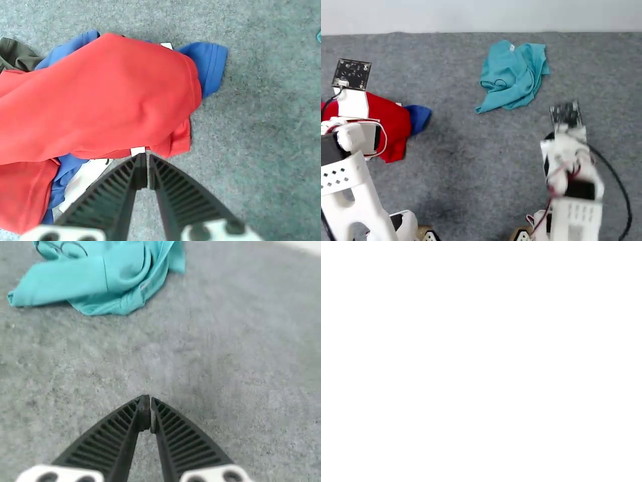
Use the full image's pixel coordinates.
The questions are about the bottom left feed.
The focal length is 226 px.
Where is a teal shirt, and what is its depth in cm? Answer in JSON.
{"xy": [101, 276], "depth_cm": 26.9}
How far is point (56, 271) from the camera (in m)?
0.25
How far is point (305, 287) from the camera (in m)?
0.35
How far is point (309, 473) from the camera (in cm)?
25.2
